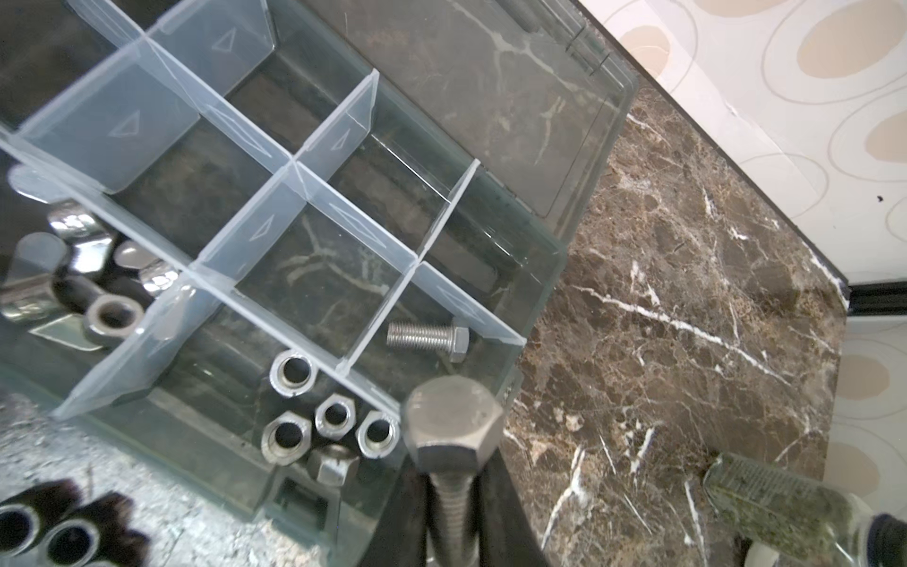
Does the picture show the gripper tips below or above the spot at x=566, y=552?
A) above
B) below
A)
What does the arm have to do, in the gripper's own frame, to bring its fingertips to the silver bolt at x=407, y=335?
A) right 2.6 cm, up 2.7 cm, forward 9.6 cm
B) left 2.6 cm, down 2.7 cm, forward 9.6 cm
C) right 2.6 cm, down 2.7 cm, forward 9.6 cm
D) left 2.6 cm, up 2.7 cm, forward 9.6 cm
B)
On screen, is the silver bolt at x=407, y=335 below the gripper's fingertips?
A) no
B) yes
A)
